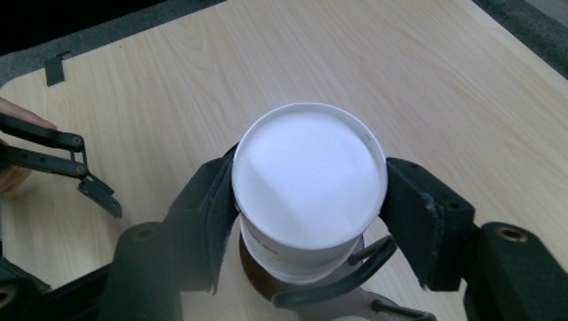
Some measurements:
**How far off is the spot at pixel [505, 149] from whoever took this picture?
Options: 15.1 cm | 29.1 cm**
29.1 cm

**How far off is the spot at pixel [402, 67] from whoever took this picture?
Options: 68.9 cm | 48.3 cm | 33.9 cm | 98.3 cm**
33.9 cm

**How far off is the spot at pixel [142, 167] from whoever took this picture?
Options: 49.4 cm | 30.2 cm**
30.2 cm

